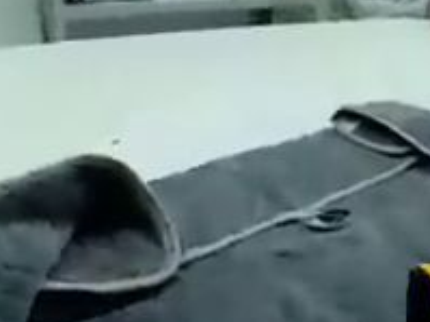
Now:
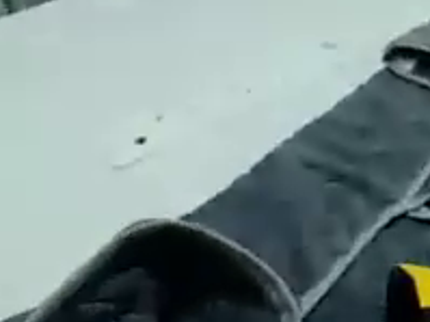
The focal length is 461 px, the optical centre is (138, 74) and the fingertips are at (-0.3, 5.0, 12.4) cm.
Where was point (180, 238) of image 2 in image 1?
[109, 173]
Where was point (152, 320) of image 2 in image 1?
[72, 224]
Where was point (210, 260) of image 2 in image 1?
[125, 194]
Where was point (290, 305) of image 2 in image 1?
[175, 248]
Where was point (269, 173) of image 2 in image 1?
[200, 174]
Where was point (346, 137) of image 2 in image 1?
[275, 164]
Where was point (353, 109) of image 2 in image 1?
[291, 148]
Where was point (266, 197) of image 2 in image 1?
[191, 187]
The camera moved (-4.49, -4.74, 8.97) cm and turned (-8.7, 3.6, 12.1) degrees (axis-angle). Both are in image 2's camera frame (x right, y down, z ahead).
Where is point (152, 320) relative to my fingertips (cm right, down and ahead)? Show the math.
Match in image 1: (72, 224)
Lens distortion: too large to triangulate
Depth by eye ~ 17.4 cm
Right of the camera ~ 0.6 cm
Down from the camera ~ 10.4 cm
From the fingertips = (right, down, depth) - fingertips = (0.6, 10.4, 17.4) - (-0.3, 5.0, 12.4) = (0.9, 5.4, 5.0) cm
Between the fingers? no
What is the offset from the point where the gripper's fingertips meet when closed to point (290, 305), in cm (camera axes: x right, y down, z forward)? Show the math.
Match in image 1: (175, 248)
Lens distortion: too large to triangulate
Depth by eye ~ 17.5 cm
Right of the camera ~ 6.6 cm
Down from the camera ~ 10.1 cm
From the fingertips = (right, down, depth) - fingertips = (6.6, 10.1, 17.5) - (-0.3, 5.0, 12.4) = (6.9, 5.1, 5.1) cm
Between the fingers? no
